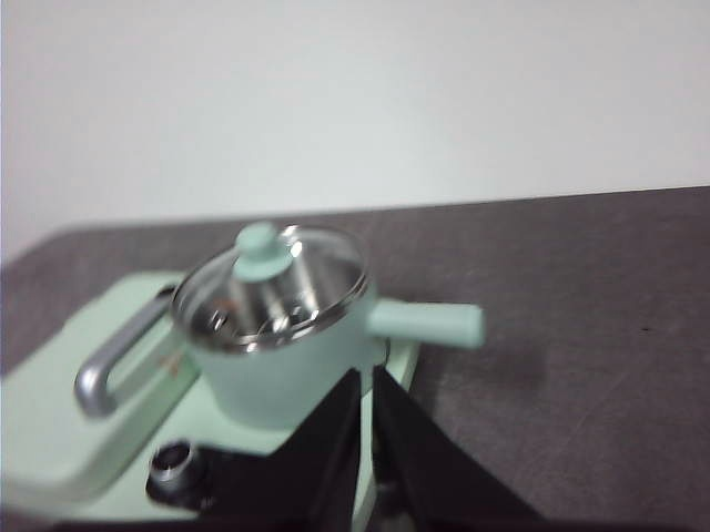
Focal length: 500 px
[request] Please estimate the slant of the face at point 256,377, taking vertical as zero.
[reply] 2°.
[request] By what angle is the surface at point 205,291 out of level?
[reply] 67°.
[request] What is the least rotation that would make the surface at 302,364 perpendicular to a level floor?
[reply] 2°.
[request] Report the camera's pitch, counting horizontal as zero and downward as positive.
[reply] 31°.
